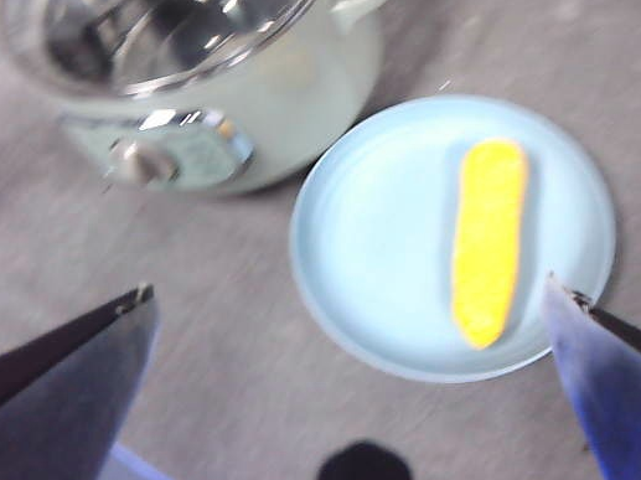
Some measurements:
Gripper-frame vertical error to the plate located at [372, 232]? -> 3.7 in down
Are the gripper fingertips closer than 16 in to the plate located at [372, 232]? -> yes
